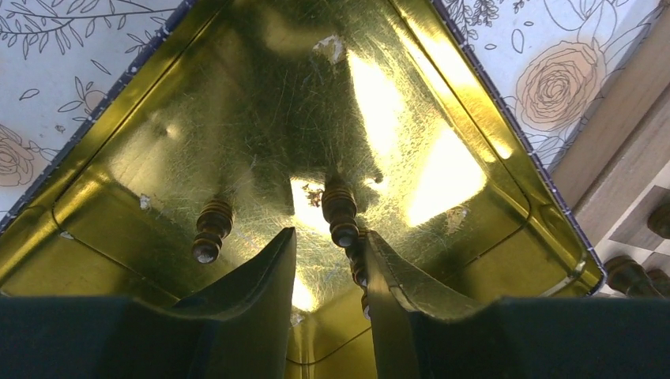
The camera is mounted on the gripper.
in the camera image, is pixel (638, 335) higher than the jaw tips no
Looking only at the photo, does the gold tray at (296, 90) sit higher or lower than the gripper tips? higher
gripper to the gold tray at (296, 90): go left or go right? left
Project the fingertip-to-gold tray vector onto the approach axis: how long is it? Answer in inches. 1.3 inches
